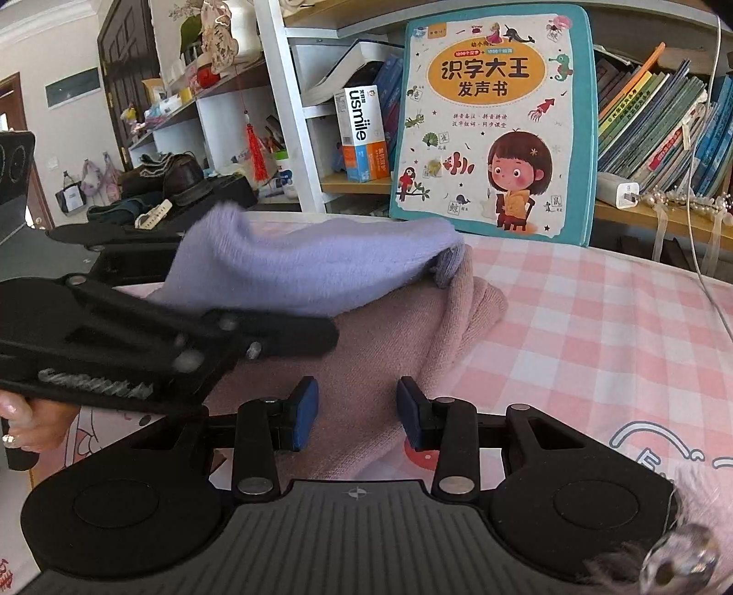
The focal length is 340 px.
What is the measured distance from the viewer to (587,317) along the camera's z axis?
0.661 ft

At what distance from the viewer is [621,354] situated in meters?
0.165

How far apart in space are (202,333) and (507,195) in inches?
12.59

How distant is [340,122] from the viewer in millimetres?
451

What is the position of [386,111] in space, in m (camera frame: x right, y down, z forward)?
(0.046, -0.290, 0.454)

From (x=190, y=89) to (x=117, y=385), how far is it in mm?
941

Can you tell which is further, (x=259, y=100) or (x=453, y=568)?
(x=259, y=100)

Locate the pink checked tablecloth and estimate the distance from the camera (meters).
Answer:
(596,330), 0.190 meters

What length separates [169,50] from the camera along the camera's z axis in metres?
1.015

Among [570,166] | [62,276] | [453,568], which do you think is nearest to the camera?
[453,568]

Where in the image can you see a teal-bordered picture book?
(493, 119)

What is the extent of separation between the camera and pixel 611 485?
4.5 cm

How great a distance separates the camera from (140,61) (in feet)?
4.044

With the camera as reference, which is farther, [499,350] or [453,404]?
[499,350]

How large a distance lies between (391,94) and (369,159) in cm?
11.1

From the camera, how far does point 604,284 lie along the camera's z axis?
0.226m

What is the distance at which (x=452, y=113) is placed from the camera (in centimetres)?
33.7

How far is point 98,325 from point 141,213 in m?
0.714

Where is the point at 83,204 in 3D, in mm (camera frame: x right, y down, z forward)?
(-2011, -743, 1852)
